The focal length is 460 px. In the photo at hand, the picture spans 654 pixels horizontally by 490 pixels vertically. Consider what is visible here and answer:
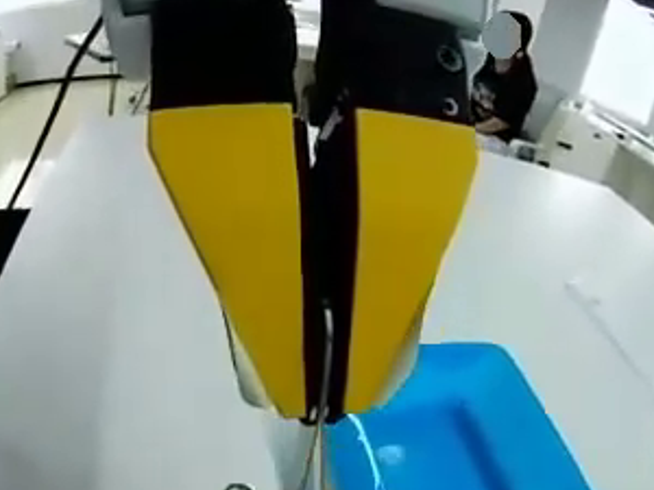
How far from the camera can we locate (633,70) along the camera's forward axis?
4.011 metres

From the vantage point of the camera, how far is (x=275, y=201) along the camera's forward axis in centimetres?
6.4

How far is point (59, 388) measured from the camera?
0.232 m

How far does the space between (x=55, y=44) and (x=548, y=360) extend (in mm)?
4543

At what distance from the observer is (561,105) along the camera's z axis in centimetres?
220.6

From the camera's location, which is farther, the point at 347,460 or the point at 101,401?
the point at 101,401

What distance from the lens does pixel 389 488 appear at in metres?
0.221

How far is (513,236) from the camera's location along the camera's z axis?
56.2cm

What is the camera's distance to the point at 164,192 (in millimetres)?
469

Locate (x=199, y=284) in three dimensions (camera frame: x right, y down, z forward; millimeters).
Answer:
(-98, 28, 346)

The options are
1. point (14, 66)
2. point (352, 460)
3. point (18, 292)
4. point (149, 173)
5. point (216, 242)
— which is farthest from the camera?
point (14, 66)

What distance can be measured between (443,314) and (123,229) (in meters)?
0.293

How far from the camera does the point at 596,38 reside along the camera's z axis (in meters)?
3.693

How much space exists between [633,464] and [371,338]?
0.342 metres

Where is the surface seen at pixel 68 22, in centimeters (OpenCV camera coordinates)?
(-223.1, -217.5, 337.5)

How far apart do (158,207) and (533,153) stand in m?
2.129

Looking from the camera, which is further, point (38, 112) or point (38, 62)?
point (38, 62)

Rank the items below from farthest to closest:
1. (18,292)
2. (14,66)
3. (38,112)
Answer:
1. (14,66)
2. (38,112)
3. (18,292)

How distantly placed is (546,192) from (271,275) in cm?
84.5

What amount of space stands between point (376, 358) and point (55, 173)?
537mm

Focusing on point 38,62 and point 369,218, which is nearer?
point 369,218

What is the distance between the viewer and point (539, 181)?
0.841m

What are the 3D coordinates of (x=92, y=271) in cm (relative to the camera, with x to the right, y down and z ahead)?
(-18.5, 1.3, 33.4)
